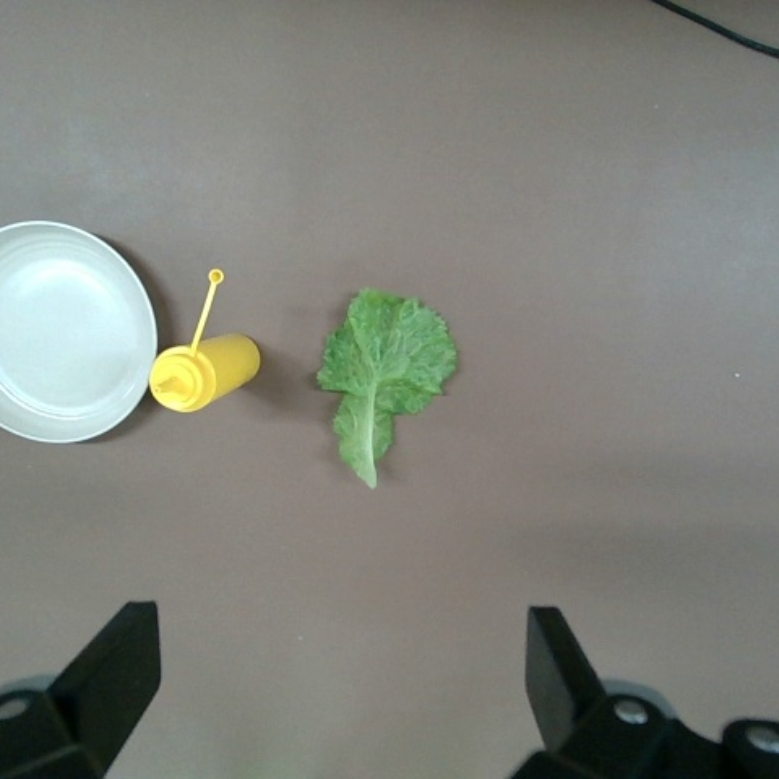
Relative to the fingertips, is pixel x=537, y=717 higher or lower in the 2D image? lower
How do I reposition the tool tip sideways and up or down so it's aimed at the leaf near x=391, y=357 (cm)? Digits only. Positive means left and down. [-1.6, -4.4]
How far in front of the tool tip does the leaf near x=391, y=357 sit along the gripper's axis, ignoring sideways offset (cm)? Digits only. 40.4
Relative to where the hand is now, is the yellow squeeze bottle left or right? left
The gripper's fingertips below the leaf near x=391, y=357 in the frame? yes
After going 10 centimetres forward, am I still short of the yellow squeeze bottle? yes
